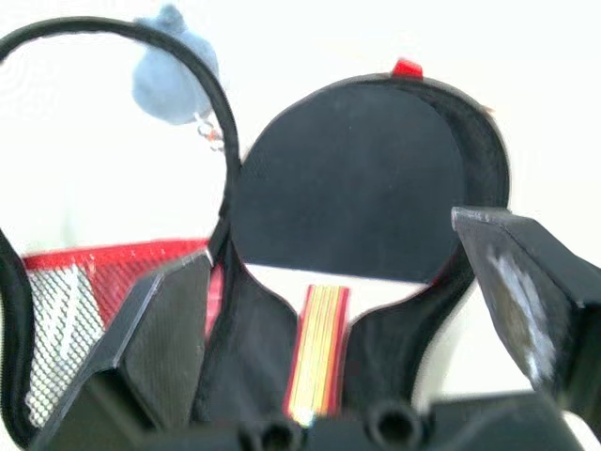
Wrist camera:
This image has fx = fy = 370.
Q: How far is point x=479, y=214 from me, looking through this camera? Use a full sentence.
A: From the viewpoint of this photo, point x=479, y=214 is 8.8 centimetres away.
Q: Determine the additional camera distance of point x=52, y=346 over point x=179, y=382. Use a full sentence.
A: Along the optical axis, point x=52, y=346 is offset behind point x=179, y=382 by 16.1 centimetres.
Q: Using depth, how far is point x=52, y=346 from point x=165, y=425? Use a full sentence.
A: The direct distance between point x=52, y=346 and point x=165, y=425 works out to 22.0 centimetres.
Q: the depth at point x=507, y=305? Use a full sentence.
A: The estimated depth of point x=507, y=305 from the camera is 7.7 centimetres.
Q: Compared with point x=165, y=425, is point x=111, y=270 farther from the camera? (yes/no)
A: yes
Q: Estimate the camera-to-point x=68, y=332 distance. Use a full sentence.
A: Relative to the camera, point x=68, y=332 sits at a depth of 23.8 centimetres.
